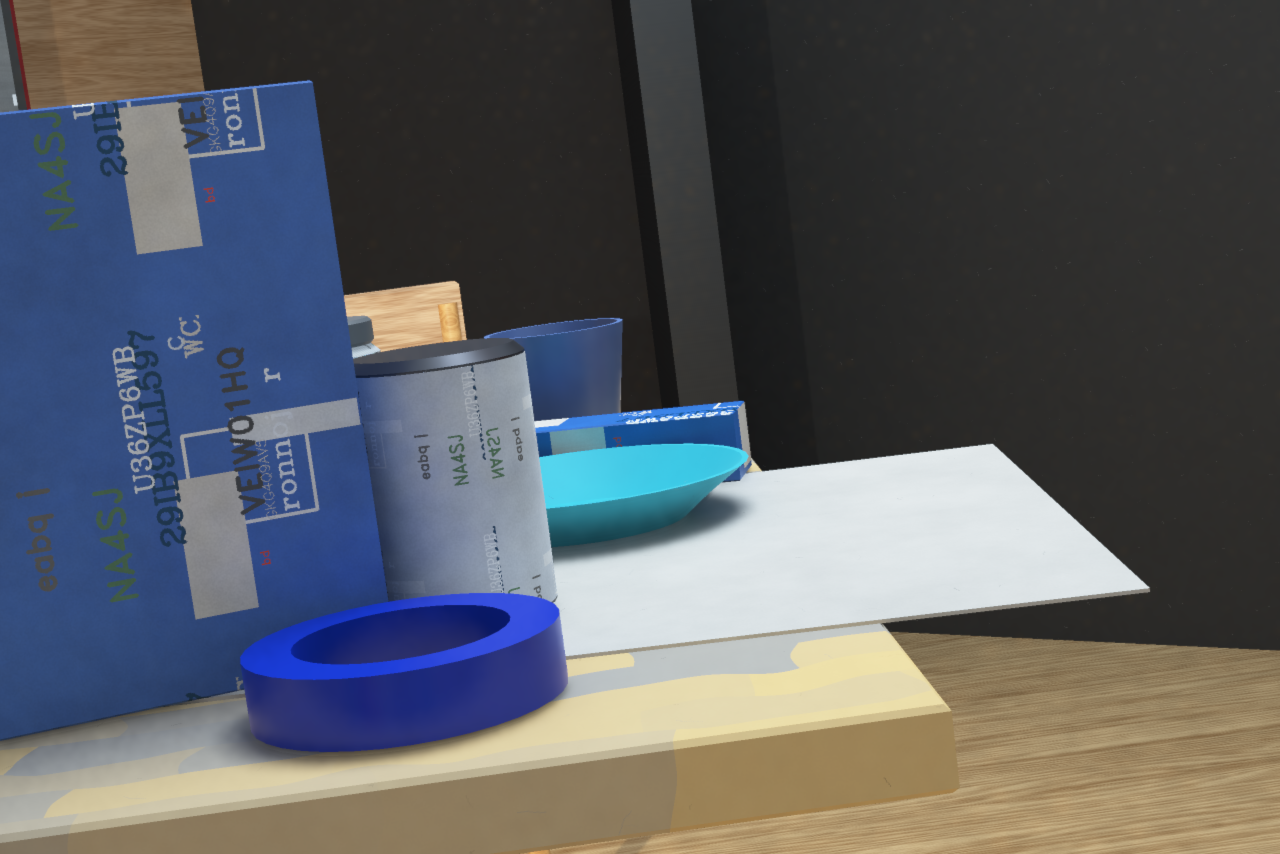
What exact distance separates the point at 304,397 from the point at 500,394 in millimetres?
78

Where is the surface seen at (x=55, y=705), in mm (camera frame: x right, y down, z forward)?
(-209, 99, 687)

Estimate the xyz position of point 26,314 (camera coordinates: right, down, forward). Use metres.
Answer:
(-0.214, -0.039, 0.672)

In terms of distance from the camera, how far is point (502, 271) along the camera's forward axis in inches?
167.84

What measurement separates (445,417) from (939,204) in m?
2.977

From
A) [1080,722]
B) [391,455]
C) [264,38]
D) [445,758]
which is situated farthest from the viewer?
[264,38]

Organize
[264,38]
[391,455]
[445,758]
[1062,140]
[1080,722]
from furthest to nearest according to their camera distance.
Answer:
[264,38] → [1062,140] → [1080,722] → [391,455] → [445,758]

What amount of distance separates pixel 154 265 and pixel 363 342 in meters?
0.401

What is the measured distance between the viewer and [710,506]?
3.157 feet

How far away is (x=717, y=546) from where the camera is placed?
0.862m

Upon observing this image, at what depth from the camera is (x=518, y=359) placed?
75.6 cm

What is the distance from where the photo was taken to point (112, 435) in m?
0.686

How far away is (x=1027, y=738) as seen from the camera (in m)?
3.085

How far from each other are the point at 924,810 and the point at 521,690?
2285mm

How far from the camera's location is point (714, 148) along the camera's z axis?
12.734 feet

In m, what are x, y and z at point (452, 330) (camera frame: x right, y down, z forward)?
(-0.268, -0.138, 2.752)

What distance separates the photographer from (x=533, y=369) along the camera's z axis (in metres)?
1.114

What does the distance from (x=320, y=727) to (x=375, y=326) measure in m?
2.161

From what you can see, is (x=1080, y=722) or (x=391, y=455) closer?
(x=391, y=455)

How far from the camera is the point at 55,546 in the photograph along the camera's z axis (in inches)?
26.86

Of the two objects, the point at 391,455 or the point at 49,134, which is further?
the point at 391,455

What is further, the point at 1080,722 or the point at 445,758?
the point at 1080,722

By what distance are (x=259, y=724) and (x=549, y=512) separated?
25.9 cm
